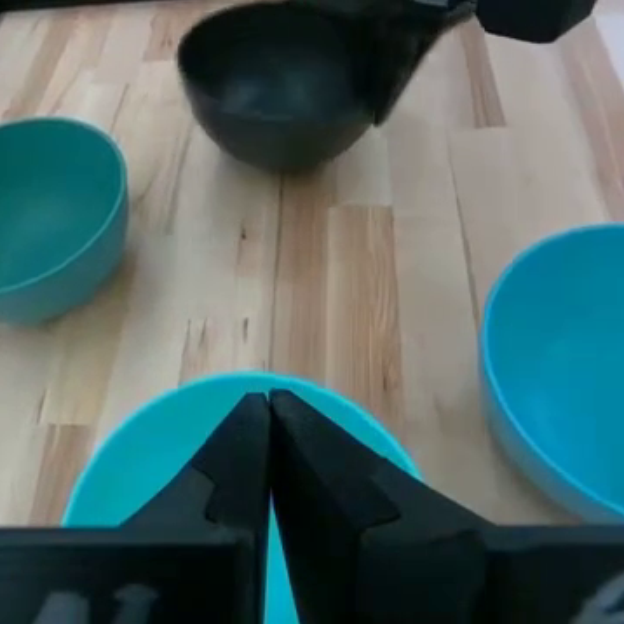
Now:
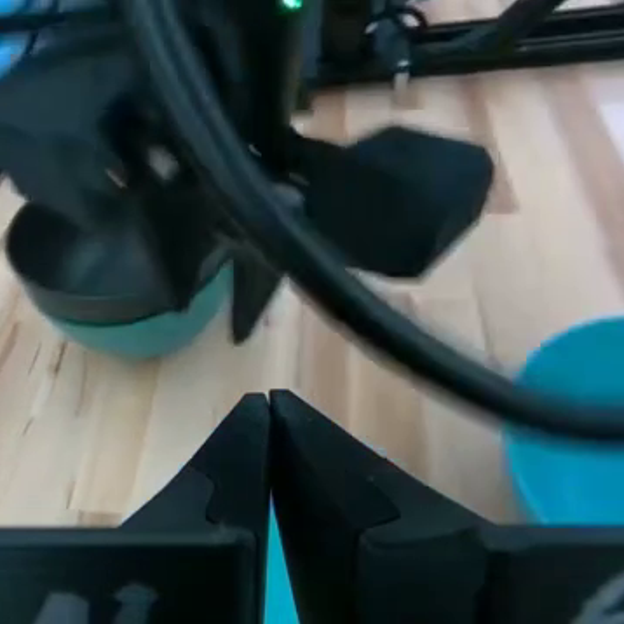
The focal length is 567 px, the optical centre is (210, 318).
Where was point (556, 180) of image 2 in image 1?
[546, 92]
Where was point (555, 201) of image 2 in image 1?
[543, 114]
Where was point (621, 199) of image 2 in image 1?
[610, 113]
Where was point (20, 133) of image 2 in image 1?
moved
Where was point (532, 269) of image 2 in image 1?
[516, 183]
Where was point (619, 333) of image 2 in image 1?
[601, 242]
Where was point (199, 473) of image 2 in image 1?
on the gripper
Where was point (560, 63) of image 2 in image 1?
out of view
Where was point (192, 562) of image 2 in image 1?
on the gripper
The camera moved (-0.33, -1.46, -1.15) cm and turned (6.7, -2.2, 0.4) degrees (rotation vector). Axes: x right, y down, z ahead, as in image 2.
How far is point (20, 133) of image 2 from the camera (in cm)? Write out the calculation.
Match in image 1: it moved, so can't triangulate
Estimated depth ≈ 15.6 cm
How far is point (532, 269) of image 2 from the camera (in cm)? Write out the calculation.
Match in image 1: (516, 183)
Lens distortion: small
With the camera's turn undone = (516, 183) rotated by (-6.7, 2.2, -0.4) degrees = (537, 247)
Parallax in y = 247 - 269 = -22 px
Pixels from centre = 247 - 318 = -71 px
Depth = (focal length × move down - pixels from centre × move ahead) / parallax = (567 × (-1.46) - (-71) × (-1.15)) / (-22) = (-827.82 - 81.65) / (-22) = -909.47 / (-22) = 41.3 cm
